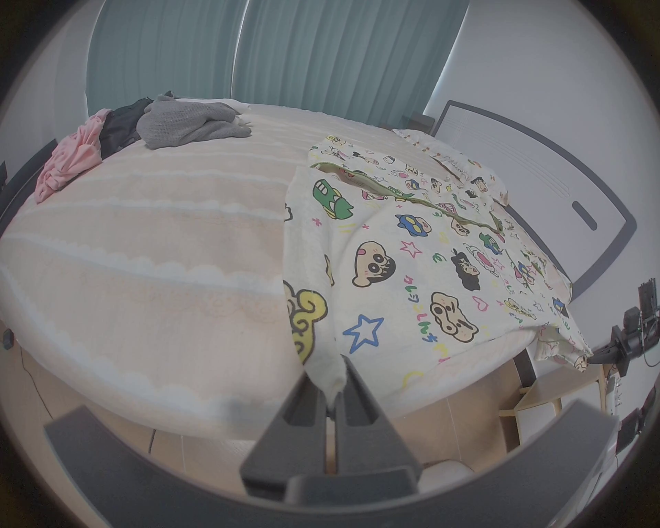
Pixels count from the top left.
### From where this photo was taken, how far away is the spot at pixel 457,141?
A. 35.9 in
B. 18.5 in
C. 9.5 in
A

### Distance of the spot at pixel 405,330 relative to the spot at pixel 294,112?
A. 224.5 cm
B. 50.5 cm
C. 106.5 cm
C

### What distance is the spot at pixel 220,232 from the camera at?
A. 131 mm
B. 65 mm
A

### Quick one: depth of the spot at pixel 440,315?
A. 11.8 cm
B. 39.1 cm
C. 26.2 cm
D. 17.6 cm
A

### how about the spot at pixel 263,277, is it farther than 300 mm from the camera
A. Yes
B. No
B

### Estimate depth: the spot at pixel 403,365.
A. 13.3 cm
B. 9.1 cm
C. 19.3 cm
B

